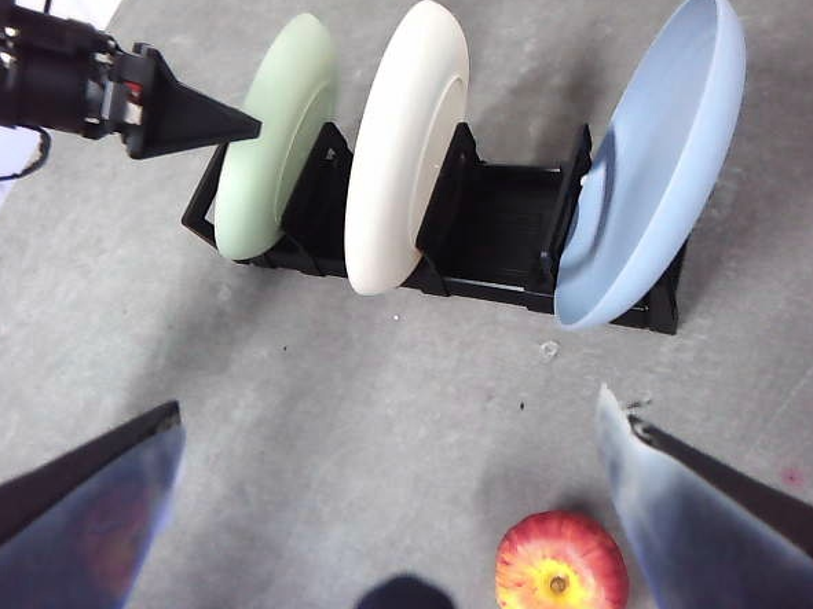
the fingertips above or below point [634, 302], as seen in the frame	below
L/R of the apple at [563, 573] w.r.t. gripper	right
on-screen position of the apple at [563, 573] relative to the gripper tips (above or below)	below
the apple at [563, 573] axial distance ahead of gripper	5 in
